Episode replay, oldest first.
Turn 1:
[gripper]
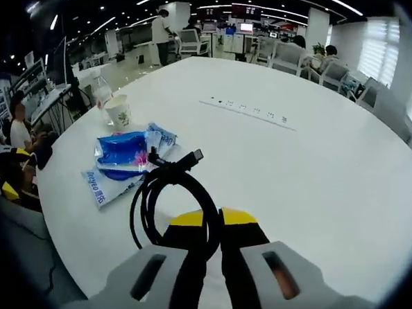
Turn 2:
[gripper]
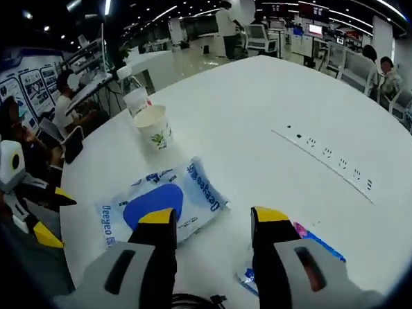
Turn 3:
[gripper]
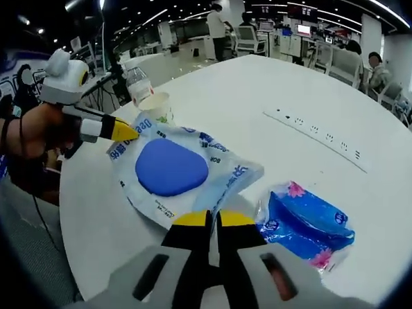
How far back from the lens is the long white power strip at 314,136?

247 mm

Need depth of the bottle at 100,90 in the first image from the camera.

291 mm

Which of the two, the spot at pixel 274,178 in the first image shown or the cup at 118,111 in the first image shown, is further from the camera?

The cup at 118,111 in the first image shown

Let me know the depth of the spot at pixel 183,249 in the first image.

63 mm

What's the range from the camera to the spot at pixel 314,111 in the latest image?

304 mm

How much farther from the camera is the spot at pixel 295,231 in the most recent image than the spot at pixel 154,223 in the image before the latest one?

52 mm

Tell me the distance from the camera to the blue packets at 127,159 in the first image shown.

252 mm

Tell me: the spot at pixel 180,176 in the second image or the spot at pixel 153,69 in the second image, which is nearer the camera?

The spot at pixel 180,176 in the second image

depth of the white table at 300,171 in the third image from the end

247 mm

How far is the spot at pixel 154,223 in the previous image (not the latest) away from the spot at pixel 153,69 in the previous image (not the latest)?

1952 mm

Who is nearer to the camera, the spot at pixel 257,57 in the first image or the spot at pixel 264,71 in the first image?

The spot at pixel 264,71 in the first image

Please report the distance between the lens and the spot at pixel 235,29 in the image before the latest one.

2296 mm

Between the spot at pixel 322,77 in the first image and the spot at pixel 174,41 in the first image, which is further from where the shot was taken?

The spot at pixel 174,41 in the first image

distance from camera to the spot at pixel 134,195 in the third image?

159 mm

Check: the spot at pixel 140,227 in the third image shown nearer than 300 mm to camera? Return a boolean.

True

